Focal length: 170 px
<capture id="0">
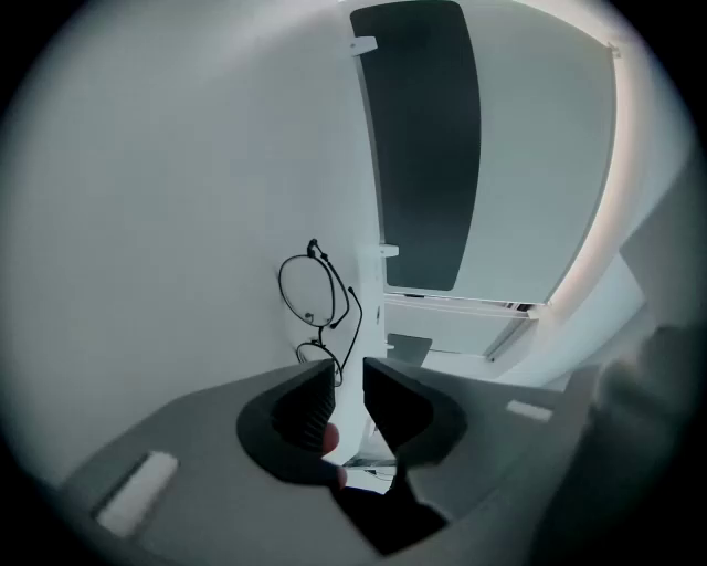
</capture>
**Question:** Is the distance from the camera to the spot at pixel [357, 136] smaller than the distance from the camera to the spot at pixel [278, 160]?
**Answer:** No.

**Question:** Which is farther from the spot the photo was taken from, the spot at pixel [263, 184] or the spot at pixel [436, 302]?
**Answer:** The spot at pixel [436, 302] is farther.

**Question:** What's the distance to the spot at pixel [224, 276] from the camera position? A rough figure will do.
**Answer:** It's about 3 inches away.

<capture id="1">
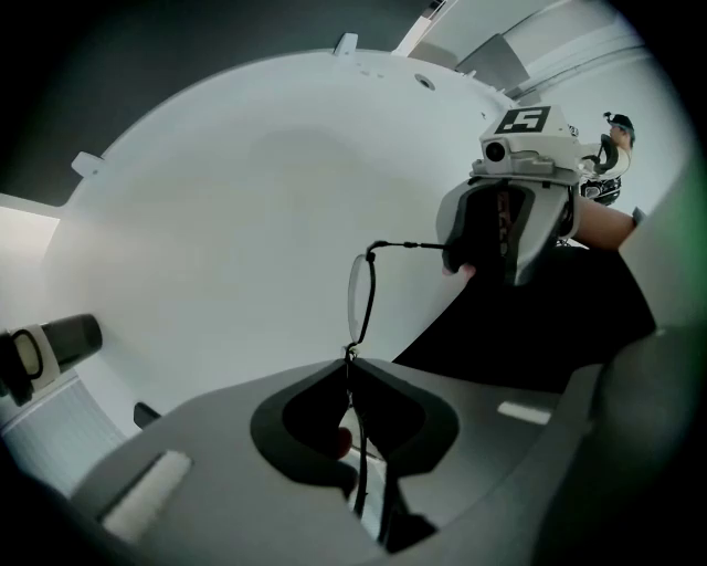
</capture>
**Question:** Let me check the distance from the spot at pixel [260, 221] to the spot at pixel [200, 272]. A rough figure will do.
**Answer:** About 4 inches.

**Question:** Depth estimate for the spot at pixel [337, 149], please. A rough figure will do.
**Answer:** 8 inches, roughly.

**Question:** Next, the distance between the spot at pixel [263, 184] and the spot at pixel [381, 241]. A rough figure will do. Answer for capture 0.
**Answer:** That's roughly 17 inches.

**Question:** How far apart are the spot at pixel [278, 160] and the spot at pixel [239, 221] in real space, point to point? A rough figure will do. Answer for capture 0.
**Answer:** Close to 2 inches.

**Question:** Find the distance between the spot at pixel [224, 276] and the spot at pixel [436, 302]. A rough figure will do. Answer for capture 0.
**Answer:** Just about 42 inches.

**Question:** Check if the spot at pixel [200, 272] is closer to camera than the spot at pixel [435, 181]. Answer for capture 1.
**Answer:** Yes.

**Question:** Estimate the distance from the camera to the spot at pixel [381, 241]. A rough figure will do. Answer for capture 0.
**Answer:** It's about 19 inches away.

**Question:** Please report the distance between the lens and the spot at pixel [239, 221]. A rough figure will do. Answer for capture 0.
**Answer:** It's 3 inches away.

